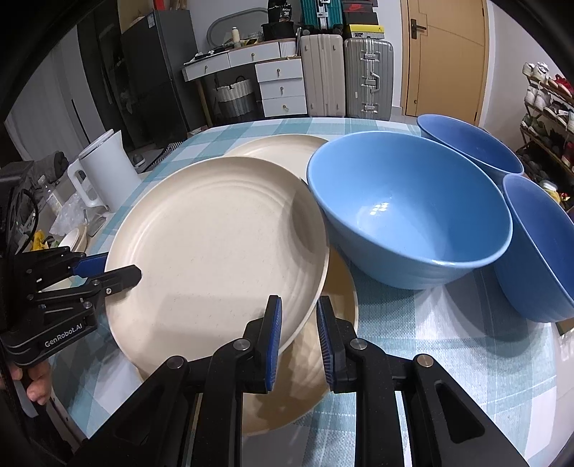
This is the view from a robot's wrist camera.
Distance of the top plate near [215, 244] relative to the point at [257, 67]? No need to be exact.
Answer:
1.88 m
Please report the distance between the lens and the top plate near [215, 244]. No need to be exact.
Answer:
0.19 m
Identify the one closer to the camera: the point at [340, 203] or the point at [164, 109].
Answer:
the point at [340, 203]
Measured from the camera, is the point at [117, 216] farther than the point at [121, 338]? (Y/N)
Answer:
Y
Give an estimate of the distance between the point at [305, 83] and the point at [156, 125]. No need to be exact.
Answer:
1.70 m
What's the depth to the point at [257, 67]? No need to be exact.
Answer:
1.33 m
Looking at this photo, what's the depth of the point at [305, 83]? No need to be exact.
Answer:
1.42 m
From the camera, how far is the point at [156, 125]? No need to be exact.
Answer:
1.82 m
